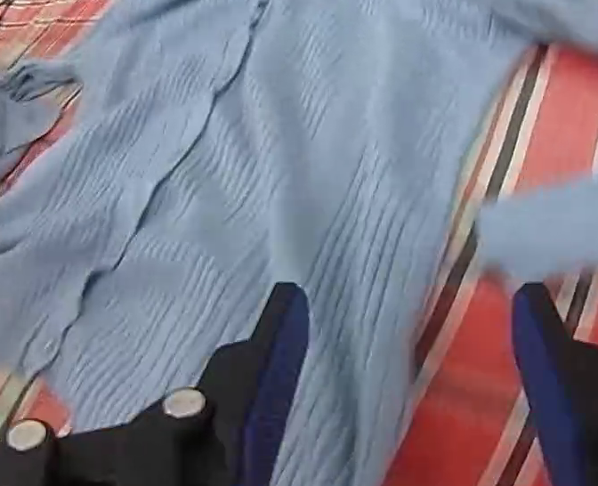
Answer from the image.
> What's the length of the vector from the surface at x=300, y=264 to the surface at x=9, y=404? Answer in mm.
197 millimetres.
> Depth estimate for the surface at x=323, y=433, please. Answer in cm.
18.6 centimetres.
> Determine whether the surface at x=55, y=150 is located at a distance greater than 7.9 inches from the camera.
Yes.
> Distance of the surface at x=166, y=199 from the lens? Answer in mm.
285 millimetres.
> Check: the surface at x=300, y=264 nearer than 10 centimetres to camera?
No.
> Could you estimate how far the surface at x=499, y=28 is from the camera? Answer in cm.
26.0 centimetres.
